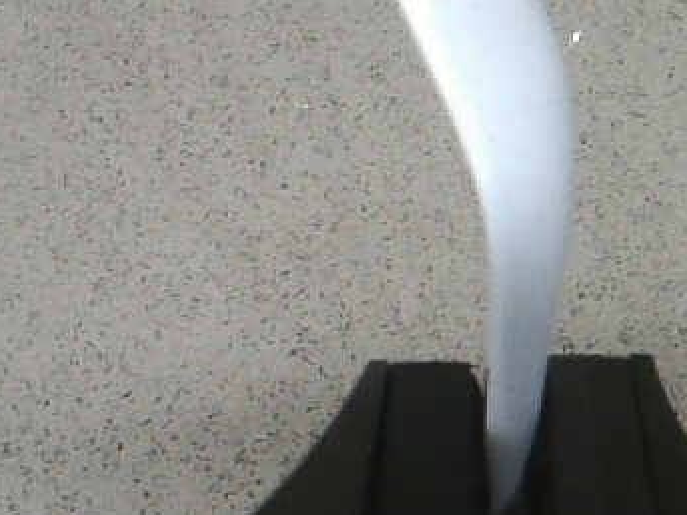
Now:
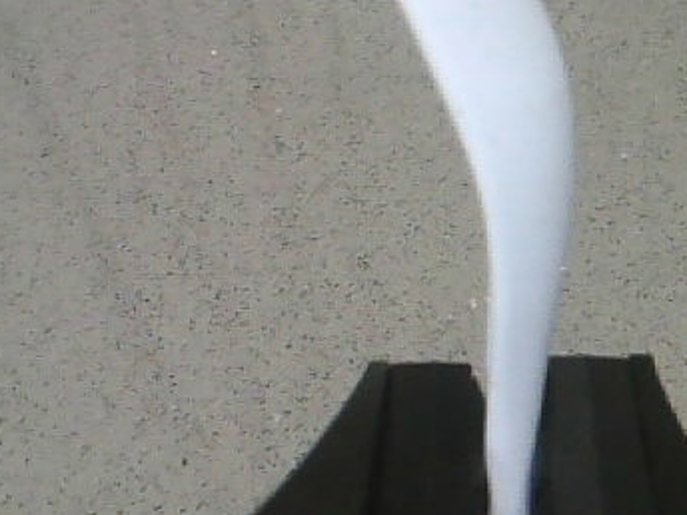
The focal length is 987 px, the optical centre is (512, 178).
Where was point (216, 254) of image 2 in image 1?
[187, 58]
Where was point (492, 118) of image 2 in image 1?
moved
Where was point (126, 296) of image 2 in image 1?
[76, 113]
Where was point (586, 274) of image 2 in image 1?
[663, 91]
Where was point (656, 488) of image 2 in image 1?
on the gripper
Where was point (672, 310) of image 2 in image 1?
out of view
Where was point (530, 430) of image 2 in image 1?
moved
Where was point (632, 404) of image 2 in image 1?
on the gripper
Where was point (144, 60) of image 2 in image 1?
out of view
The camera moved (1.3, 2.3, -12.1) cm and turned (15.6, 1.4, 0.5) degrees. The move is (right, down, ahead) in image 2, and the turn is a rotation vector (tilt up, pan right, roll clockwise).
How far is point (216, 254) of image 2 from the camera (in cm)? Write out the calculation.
Same point in image 1: (187, 58)
Lens distortion: small
Corrected for the turn = (187, 58) rotated by (-15.6, -1.4, -0.5) degrees = (159, 332)
Disparity in y = 332 - 254 = 78 px
Pixels from centre = 332 - 178 = 154 px
Depth = (focal length * move down - pixels from centre * move ahead) / disparity = (987 * 2.3 - 154 * (-12.1)) / 78 = (2270.1 - (-1863.4)) / 78 = 4133.5 / 78 = 53.0 cm
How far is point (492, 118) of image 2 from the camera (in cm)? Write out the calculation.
Same point in image 1: it moved, so can't triangulate
Depth by eye: about 9.6 cm
